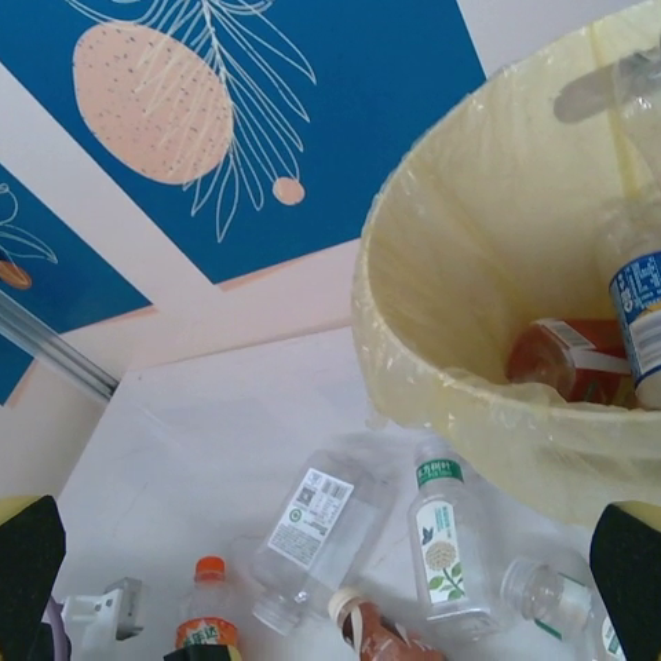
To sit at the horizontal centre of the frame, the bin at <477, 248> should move left.
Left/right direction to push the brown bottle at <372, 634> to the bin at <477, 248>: right.
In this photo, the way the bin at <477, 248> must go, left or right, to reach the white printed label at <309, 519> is left.
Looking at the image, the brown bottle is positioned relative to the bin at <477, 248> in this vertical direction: down.
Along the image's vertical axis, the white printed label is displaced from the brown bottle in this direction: up.
